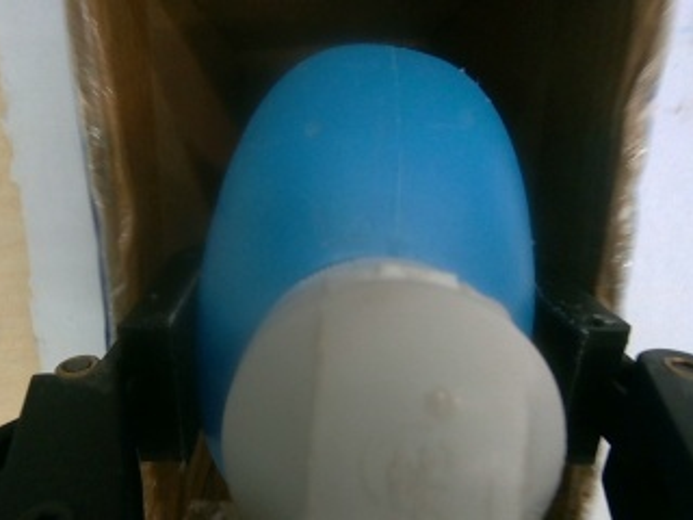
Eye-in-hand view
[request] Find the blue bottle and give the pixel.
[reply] (375, 185)
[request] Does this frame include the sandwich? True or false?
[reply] False.
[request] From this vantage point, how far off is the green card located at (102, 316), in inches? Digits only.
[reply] No green card in view.
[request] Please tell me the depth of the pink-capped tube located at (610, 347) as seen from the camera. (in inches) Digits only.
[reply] Pink-capped tube not found.
